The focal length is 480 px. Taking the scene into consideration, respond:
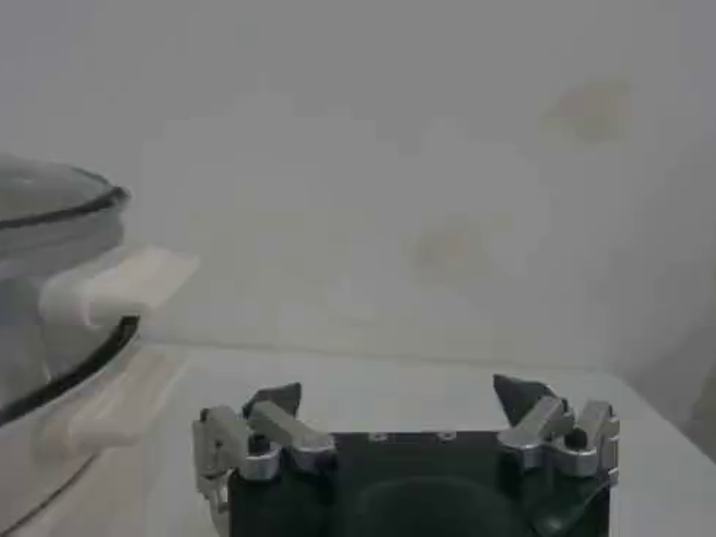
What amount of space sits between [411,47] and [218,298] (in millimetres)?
353

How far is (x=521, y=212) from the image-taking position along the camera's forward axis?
54.1cm

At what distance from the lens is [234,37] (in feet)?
1.601

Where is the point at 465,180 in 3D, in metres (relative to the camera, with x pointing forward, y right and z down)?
(0.530, 0.121, -0.099)

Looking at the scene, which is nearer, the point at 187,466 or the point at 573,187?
the point at 187,466

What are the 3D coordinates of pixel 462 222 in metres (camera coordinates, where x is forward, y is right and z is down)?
(0.545, 0.121, -0.053)

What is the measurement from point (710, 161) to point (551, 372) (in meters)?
0.308

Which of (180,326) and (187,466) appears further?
(180,326)

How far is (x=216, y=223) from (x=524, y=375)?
1.342ft

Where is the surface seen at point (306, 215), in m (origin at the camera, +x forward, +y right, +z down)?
(0.542, -0.057, -0.060)

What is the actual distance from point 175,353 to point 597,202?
1.705ft

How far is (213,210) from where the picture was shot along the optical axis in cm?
54.0

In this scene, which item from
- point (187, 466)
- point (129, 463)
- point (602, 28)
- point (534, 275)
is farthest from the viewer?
point (534, 275)

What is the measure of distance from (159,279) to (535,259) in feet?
1.476

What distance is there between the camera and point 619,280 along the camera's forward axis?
1.860ft

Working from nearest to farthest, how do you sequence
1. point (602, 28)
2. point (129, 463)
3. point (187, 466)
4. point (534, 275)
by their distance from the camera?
point (129, 463) < point (187, 466) < point (602, 28) < point (534, 275)

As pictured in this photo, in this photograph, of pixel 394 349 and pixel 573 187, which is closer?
pixel 573 187

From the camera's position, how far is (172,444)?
16.17 inches

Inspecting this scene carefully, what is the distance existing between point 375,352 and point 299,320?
0.335ft

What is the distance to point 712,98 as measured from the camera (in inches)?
19.91

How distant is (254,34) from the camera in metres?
0.487

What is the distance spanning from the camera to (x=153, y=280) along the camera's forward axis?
224 mm

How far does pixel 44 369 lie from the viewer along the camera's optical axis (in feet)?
0.672
